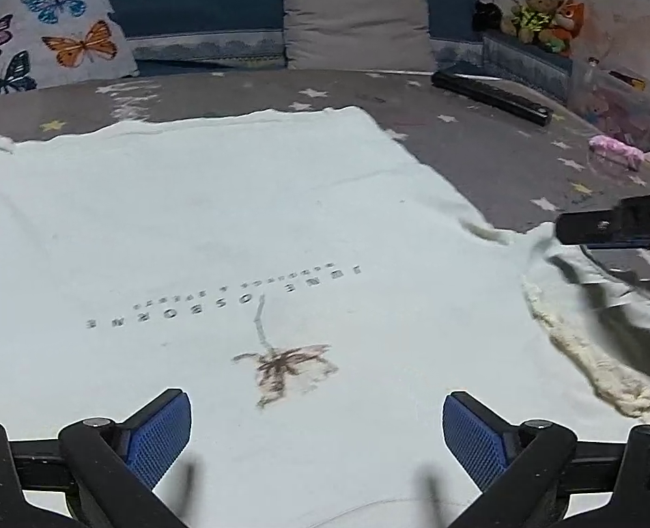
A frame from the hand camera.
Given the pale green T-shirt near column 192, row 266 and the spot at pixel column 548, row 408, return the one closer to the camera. The spot at pixel column 548, row 408.
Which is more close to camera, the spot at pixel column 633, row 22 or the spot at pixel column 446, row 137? The spot at pixel column 446, row 137.
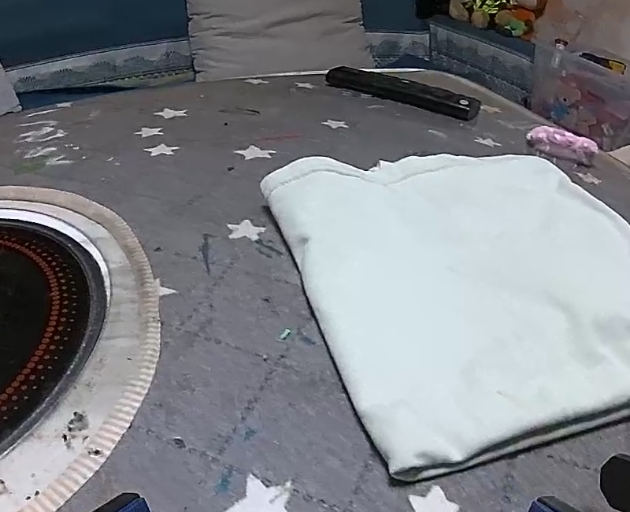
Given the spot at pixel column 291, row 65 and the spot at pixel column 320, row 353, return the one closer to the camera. The spot at pixel column 320, row 353.
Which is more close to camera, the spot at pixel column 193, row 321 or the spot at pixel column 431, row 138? The spot at pixel column 193, row 321.
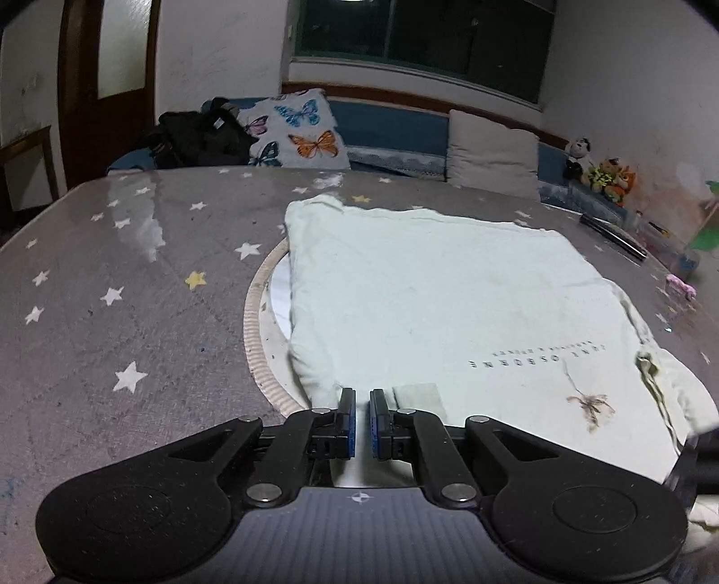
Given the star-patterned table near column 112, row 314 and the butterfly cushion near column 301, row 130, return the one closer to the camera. The star-patterned table.
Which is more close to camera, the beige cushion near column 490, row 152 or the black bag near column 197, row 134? The black bag.
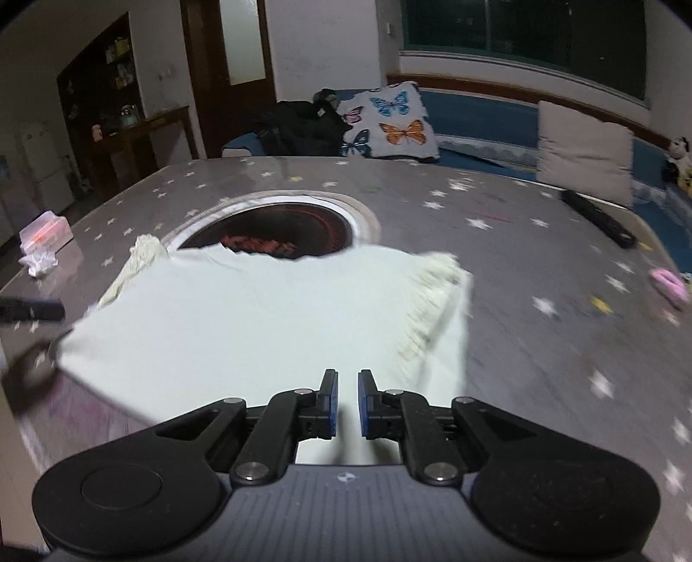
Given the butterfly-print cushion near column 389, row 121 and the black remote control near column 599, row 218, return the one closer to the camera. The black remote control.
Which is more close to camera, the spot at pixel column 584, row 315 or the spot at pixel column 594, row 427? The spot at pixel column 594, row 427.
